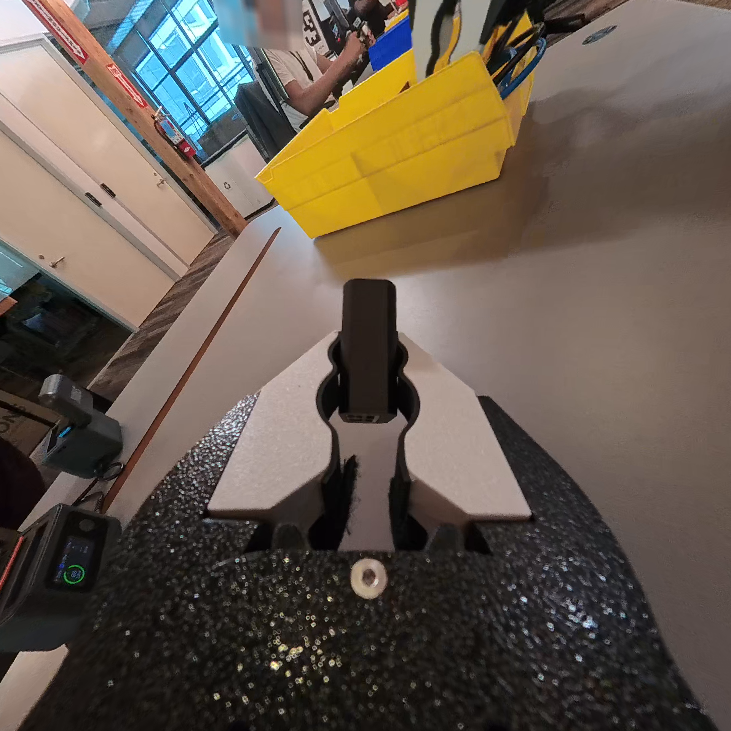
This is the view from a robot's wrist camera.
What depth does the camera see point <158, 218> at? 4.056m
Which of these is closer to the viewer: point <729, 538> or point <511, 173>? point <729, 538>
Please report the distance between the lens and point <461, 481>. 0.069m
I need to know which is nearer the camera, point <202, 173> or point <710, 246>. point <710, 246>
